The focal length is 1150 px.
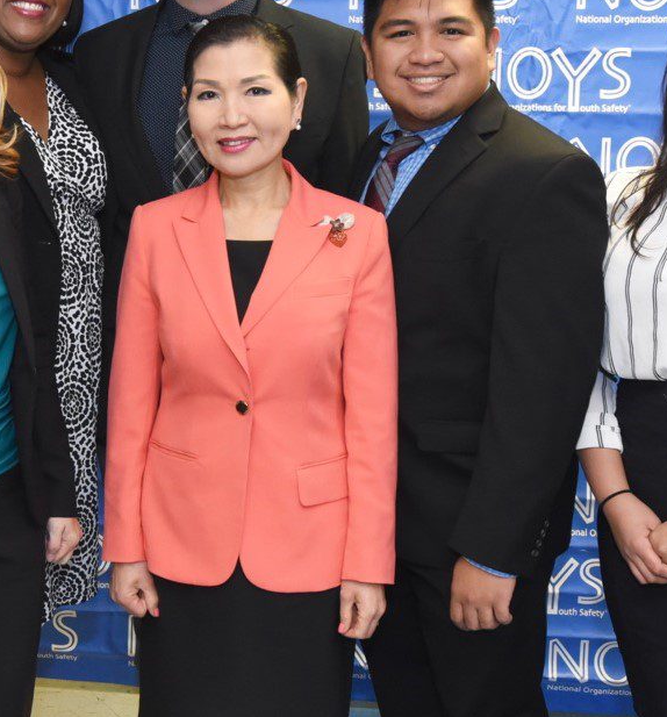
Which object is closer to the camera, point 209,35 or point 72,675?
point 209,35

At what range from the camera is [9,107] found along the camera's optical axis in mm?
2369

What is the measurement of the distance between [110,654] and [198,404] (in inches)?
78.4

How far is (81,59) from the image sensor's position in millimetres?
2660

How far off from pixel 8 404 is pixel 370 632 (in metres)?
0.77

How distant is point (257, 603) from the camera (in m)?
2.06

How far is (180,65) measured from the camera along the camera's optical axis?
2.54 m

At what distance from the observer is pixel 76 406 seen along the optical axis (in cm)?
240

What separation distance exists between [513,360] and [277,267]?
435 mm

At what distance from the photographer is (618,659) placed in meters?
3.69

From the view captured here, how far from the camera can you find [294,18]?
262 centimetres

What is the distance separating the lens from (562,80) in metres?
3.47

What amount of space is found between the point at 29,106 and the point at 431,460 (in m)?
1.17

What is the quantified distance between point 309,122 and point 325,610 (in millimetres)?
1076

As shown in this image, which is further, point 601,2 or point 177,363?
point 601,2

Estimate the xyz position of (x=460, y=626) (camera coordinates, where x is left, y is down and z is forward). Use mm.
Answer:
(-229, 486, 2138)

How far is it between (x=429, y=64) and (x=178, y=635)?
113cm

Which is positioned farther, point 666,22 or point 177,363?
point 666,22

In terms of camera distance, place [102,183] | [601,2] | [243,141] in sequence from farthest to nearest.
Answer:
[601,2] → [102,183] → [243,141]

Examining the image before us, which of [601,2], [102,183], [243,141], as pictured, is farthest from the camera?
[601,2]

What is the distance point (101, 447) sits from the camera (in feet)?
8.62

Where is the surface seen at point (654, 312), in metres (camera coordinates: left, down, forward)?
(-0.53, -0.08, 1.95)

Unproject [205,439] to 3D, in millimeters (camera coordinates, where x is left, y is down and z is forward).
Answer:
(226, 143, 2024)
